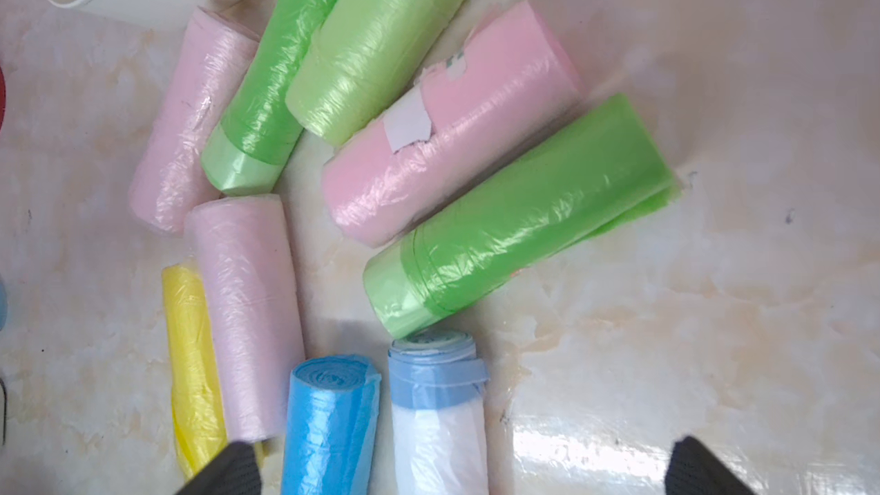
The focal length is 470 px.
<question>How much jaw opening does the pink roll at (484, 101) require in cm?</question>
<answer>Around 4.8 cm.</answer>
<question>how long the pink roll at (484, 101) is in cm?</question>
<answer>Around 13.1 cm.</answer>
<question>Please report the distance between the lens and the blue roll at (332, 384). In cm, please.</question>
<answer>Around 25.5 cm.</answer>
<question>Please tell me the depth of the pink roll at (484, 101) as seen from the camera. In cm, please.</question>
<answer>Around 19.9 cm.</answer>
<question>Based on this photo, what's the distance between the blue roll at (332, 384) and the pink roll at (484, 101) in cm?</question>
<answer>Around 16.4 cm.</answer>
